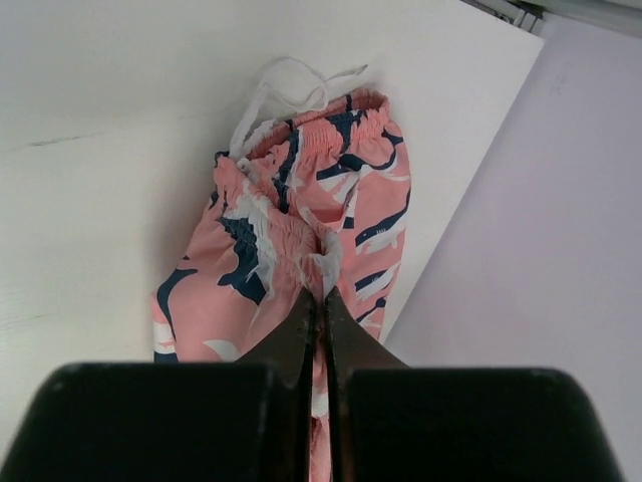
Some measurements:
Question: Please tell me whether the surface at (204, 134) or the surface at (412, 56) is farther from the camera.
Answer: The surface at (412, 56).

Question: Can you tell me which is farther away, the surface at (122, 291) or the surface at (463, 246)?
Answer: The surface at (463, 246).

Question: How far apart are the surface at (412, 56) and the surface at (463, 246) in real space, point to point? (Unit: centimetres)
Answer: 34 centimeters.

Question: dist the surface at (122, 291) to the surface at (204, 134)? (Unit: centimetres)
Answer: 13 centimeters.

